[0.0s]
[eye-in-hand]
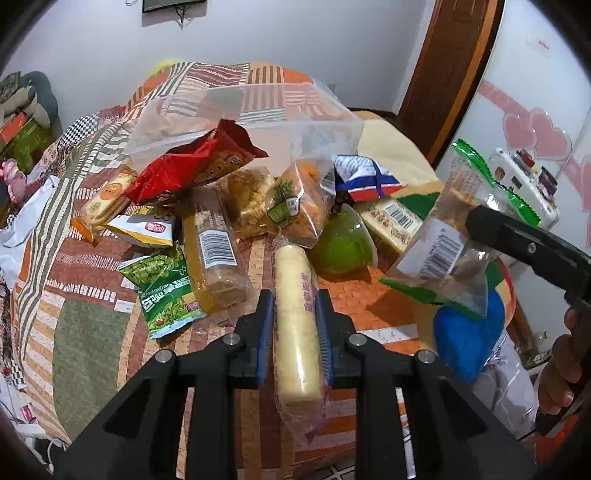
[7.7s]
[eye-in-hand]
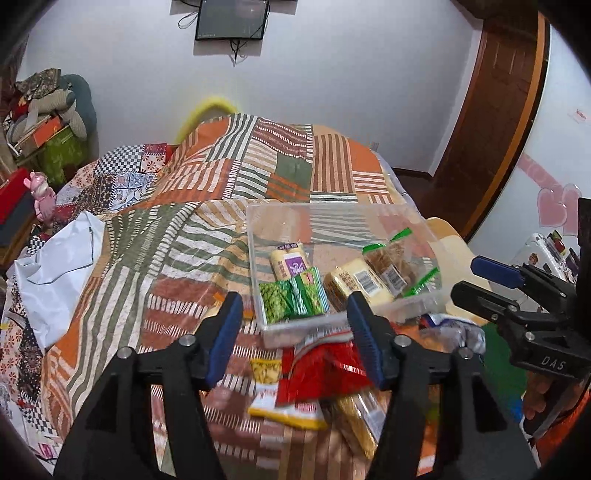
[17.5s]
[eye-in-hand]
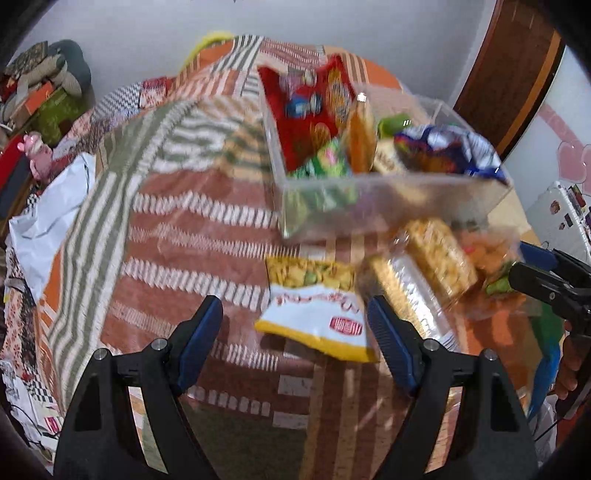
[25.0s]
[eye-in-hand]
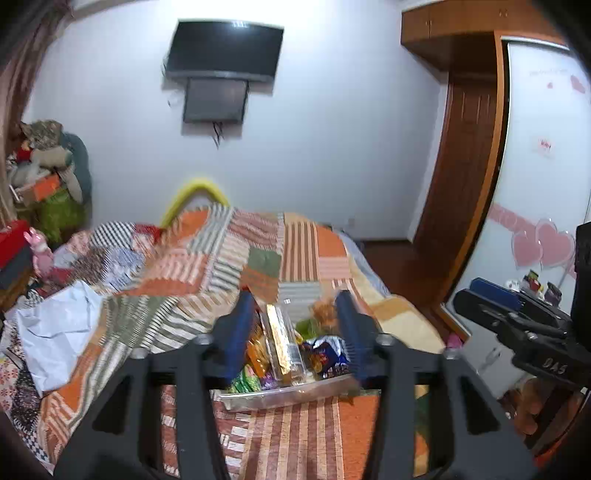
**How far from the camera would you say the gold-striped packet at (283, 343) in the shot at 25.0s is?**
Depth: 28.0cm.

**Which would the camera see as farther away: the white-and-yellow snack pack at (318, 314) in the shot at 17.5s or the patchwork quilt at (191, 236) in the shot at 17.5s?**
The patchwork quilt is farther.

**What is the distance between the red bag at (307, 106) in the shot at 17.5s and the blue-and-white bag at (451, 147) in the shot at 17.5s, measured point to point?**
~11.9cm

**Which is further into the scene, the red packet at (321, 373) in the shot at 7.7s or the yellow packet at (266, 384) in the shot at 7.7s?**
My answer is the yellow packet.

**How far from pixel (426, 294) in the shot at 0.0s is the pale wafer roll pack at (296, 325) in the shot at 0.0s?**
About 7.9cm, straight-line.

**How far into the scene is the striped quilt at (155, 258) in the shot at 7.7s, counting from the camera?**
Approximately 25.1cm.

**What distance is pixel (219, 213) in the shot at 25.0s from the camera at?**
The camera is 76.6cm from pixel (219, 213) in the shot at 25.0s.

